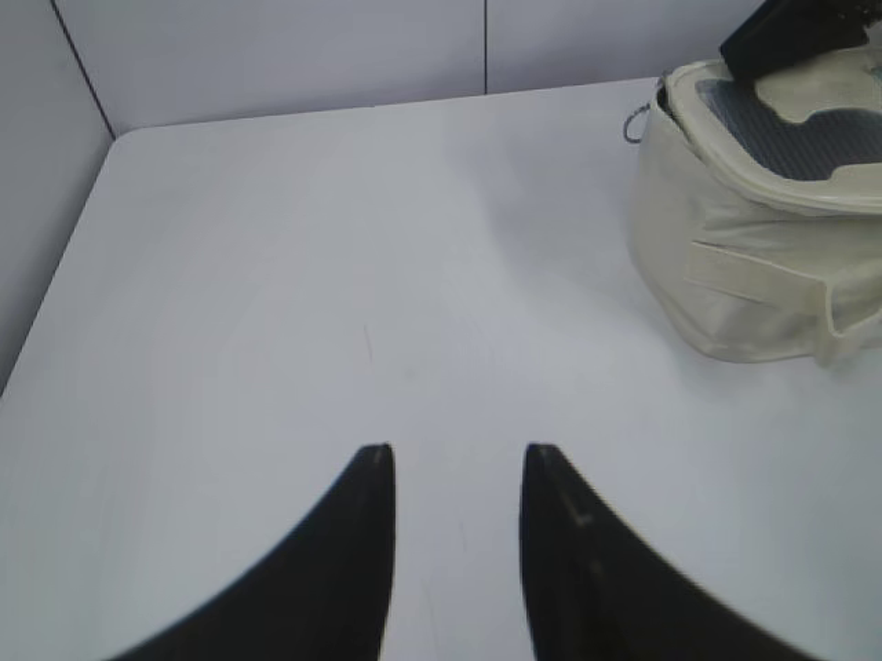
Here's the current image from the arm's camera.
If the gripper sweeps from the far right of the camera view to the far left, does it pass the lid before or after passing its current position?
before

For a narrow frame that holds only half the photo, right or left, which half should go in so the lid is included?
right

